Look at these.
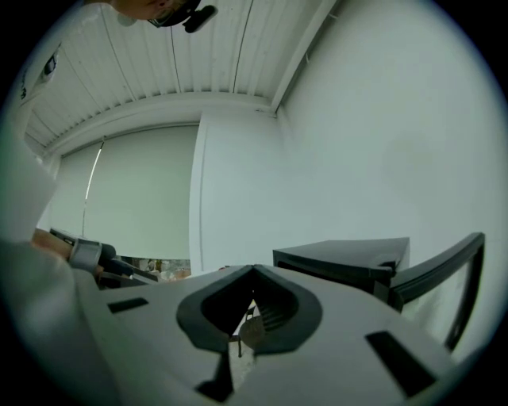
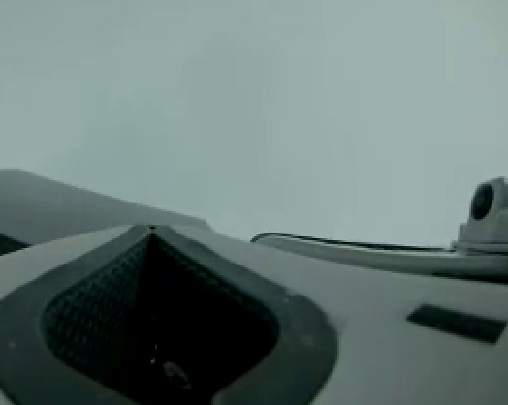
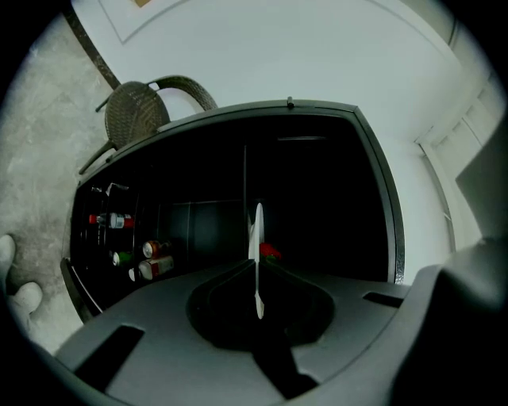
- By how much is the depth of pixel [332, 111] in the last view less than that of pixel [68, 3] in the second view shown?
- 49.8 centimeters
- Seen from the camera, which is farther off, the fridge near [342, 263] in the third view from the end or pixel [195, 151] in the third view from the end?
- pixel [195, 151] in the third view from the end
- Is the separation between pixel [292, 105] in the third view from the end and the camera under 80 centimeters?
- no
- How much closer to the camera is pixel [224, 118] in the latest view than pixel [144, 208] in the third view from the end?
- 89.3 centimeters
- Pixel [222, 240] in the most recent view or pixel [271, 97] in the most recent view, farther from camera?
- pixel [271, 97] in the most recent view
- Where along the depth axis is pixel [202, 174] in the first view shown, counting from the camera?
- 112.0 centimeters
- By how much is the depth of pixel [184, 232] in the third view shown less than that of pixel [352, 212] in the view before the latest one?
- 49.9 centimeters
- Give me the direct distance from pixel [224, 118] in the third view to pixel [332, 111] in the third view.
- 14.9 centimeters
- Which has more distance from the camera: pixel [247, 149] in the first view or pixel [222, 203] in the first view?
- pixel [247, 149] in the first view
